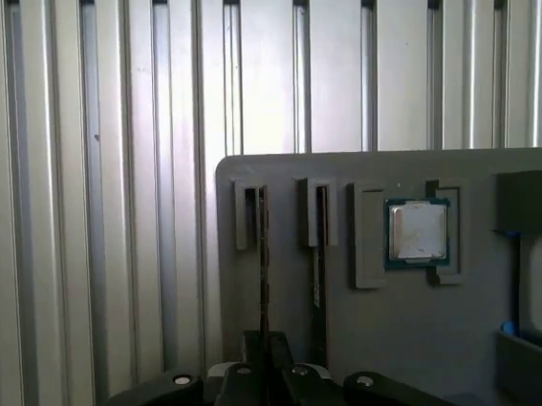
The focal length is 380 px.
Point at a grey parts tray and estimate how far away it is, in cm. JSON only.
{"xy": [420, 327], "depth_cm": 21.5}
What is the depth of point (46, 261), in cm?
20.9
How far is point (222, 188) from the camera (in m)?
0.206
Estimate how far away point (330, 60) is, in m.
0.213
